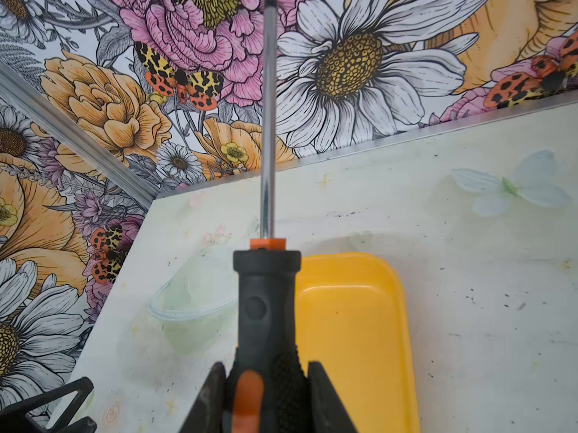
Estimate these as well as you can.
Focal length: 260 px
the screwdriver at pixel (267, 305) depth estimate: 3.3 inches
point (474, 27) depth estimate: 13.8 inches
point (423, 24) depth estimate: 13.8 inches
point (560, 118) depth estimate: 14.3 inches
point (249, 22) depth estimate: 14.6 inches
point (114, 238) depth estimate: 27.6 inches
